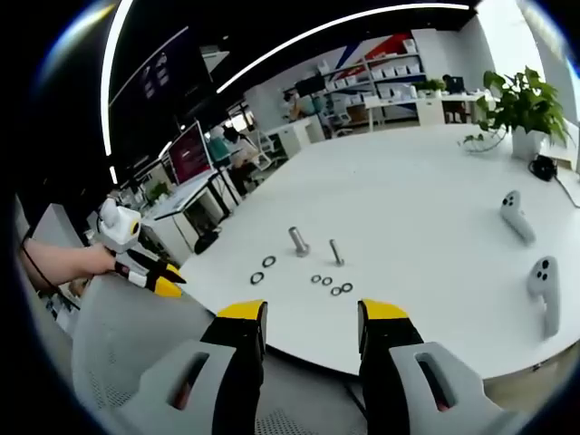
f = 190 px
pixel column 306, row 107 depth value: 3.75m.
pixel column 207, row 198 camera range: 2.18m.
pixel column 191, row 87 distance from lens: 3.14m.
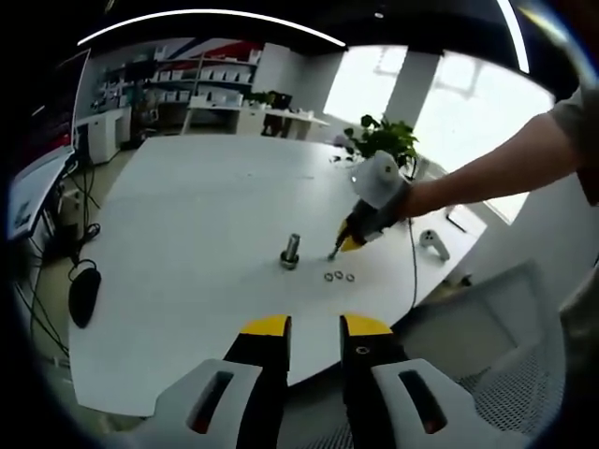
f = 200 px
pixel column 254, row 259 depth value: 0.36m.
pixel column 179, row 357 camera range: 0.17m.
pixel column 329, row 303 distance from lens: 0.33m.
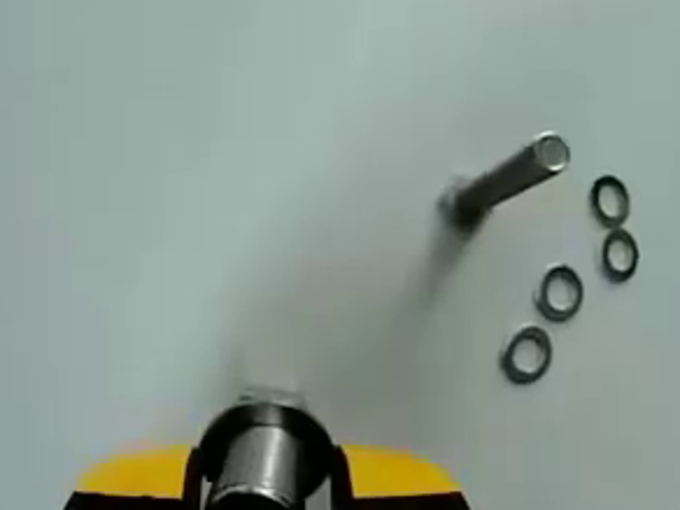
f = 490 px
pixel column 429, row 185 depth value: 0.16m.
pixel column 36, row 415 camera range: 0.14m.
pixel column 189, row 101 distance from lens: 0.16m.
